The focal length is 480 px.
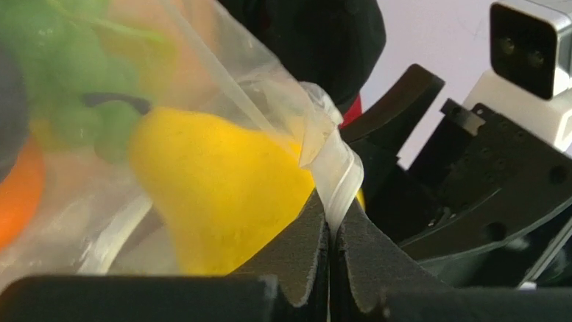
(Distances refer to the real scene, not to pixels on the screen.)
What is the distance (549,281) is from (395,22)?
1.997ft

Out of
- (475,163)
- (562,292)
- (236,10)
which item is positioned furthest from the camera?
(236,10)

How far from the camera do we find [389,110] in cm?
23.4

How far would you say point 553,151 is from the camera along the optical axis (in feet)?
0.591

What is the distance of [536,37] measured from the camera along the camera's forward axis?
0.195m

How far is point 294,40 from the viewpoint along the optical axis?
1.520 ft

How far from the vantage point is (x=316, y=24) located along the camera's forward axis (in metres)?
0.462

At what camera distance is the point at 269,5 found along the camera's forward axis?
0.449 m

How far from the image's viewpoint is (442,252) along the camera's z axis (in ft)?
0.567

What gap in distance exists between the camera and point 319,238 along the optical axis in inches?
3.87

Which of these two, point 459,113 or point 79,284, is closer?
point 79,284

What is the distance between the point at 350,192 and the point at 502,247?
3.41 inches

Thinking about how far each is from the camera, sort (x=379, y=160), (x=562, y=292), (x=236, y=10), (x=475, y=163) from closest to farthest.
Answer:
(x=562, y=292), (x=475, y=163), (x=379, y=160), (x=236, y=10)

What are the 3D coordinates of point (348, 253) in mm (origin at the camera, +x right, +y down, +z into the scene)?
(12, 17, 91)

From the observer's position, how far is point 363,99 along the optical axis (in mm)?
838

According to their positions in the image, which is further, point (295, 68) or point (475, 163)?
point (295, 68)

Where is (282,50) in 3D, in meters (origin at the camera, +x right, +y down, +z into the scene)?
(-0.003, -0.106, 0.456)

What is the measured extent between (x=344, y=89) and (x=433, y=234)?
0.321m

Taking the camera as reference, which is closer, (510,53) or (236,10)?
(510,53)

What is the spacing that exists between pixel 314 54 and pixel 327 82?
0.102 ft

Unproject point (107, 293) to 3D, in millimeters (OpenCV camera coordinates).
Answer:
(-12, 9, 36)

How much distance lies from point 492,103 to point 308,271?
18.5cm
